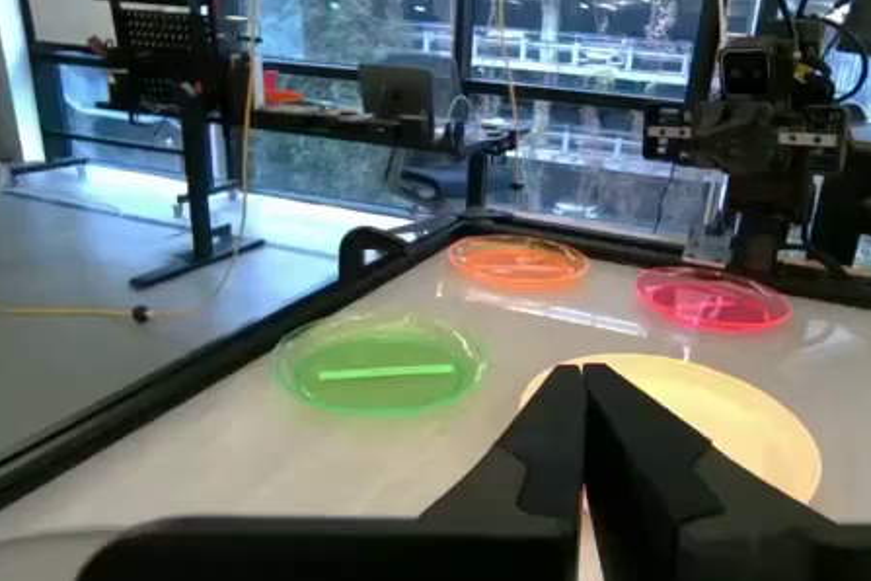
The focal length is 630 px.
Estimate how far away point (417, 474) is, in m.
0.371
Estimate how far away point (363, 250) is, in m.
0.705
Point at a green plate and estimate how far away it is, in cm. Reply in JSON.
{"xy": [377, 367], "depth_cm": 48.5}
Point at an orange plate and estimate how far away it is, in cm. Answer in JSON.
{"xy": [509, 262], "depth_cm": 73.3}
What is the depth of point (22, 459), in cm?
33.7
